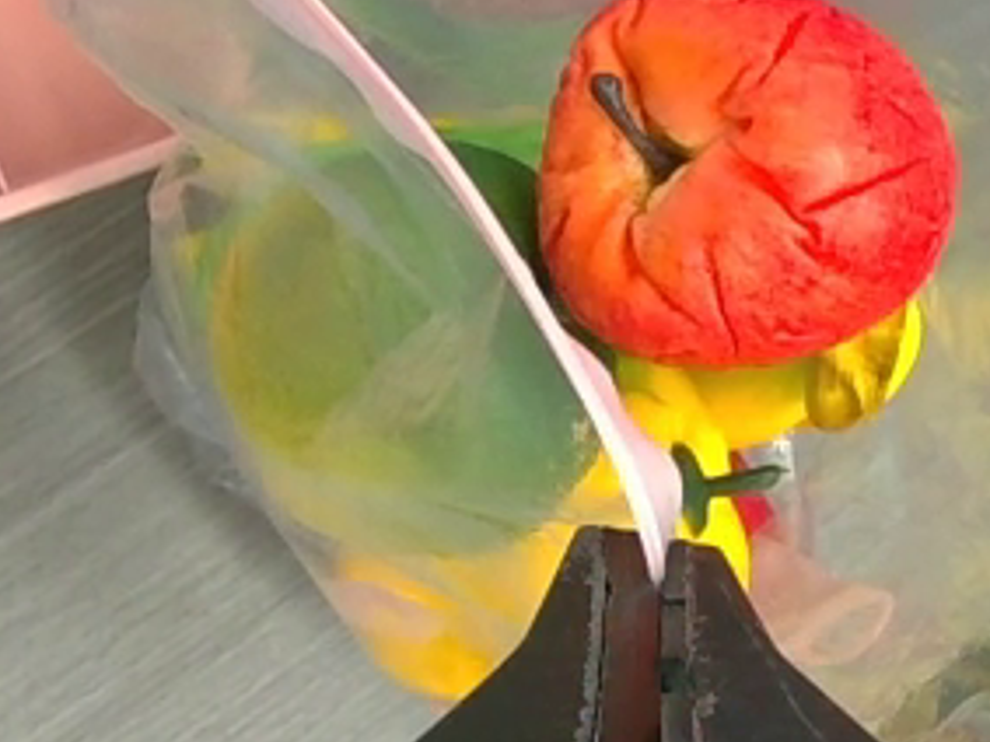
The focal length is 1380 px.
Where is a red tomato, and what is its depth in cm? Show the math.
Pixel: (743, 169)
Endpoints: (545, 140), (952, 213)
Size in the image = √((952 − 545)² + (213 − 140)²) = 413 px
True size ≈ 6.5 cm
Distance = focal length × true size / size in the image = 1380 × 6.5 / 413 = 21.7 cm
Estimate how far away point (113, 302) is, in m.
0.39
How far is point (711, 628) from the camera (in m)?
0.12
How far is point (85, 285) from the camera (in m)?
0.38
